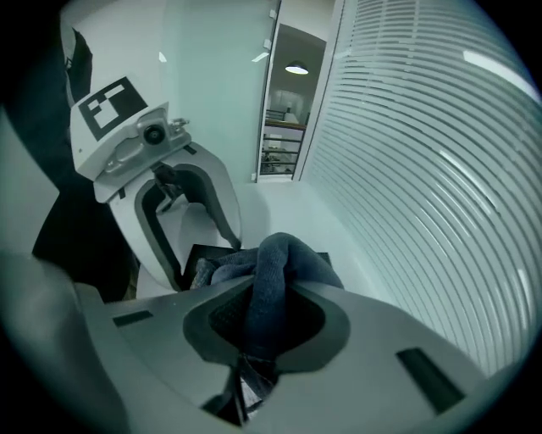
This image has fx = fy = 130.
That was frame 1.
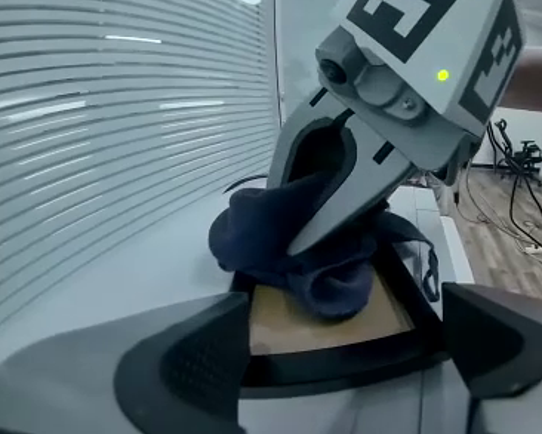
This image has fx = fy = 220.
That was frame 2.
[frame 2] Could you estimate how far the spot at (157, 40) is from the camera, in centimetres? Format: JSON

{"estimate_cm": 35.5}

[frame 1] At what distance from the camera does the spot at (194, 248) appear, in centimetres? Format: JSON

{"estimate_cm": 12.2}

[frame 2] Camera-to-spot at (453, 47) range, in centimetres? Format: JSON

{"estimate_cm": 5.3}

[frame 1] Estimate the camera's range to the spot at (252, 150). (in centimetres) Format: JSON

{"estimate_cm": 114.9}

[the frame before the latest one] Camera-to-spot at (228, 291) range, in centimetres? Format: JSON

{"estimate_cm": 7.1}

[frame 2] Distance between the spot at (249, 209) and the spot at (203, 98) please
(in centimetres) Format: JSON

{"estimate_cm": 46.2}

